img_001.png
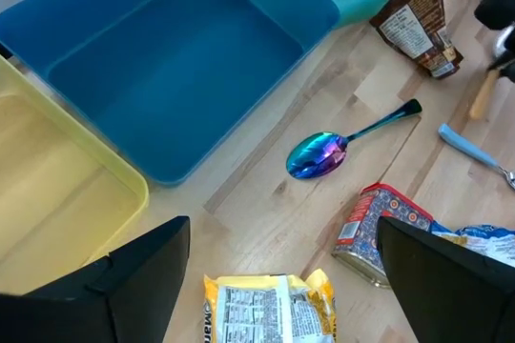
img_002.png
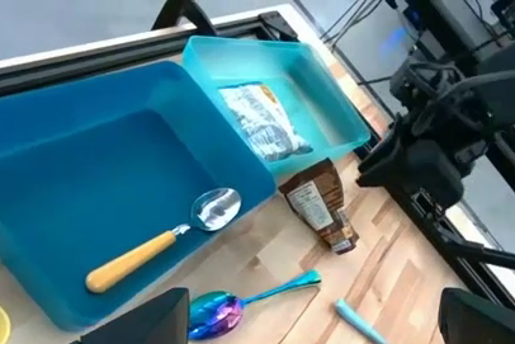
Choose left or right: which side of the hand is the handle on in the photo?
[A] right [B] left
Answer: B
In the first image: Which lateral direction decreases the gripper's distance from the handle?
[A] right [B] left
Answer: A
